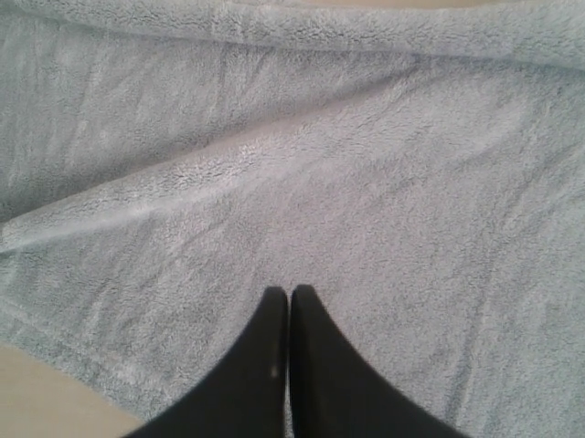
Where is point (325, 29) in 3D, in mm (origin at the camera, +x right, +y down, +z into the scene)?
(20, -97, 256)

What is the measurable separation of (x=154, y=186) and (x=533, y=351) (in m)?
0.225

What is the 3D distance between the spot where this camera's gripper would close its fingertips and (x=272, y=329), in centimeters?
2.9

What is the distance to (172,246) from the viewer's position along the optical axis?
0.284 m

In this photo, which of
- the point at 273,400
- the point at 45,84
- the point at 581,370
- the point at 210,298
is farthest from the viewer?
the point at 45,84

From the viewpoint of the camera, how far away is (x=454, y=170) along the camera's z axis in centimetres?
24.1

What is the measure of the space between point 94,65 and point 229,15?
11.3 cm

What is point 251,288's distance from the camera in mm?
264

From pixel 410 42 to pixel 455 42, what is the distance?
0.076 ft

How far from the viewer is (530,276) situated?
223mm

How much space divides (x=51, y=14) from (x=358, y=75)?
0.731 feet

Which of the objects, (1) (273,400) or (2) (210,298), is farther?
(2) (210,298)

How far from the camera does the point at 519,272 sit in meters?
0.225

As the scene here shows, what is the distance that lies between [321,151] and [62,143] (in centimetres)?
18.6

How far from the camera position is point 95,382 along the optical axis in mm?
285

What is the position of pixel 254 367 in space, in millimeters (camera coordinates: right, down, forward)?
(-6, 29, 78)

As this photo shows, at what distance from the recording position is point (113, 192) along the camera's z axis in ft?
0.947

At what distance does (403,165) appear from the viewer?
0.814 ft

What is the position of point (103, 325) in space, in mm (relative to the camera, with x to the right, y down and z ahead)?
(-121, 81, 292)

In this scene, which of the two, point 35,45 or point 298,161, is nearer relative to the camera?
point 298,161

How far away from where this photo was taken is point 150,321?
0.928 ft

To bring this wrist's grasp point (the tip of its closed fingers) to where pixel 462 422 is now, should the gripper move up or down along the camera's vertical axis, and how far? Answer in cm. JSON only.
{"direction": "down", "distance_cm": 7.6}

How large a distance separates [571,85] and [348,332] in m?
0.171

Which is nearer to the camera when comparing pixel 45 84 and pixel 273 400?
pixel 273 400

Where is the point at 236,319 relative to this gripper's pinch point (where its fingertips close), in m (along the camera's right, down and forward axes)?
(-0.032, 0.039, 0.145)

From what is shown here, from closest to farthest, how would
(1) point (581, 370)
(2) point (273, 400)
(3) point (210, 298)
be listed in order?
(2) point (273, 400), (1) point (581, 370), (3) point (210, 298)

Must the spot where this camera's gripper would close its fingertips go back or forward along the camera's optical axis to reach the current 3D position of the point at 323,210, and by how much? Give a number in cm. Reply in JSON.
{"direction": "forward", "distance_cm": 13.4}
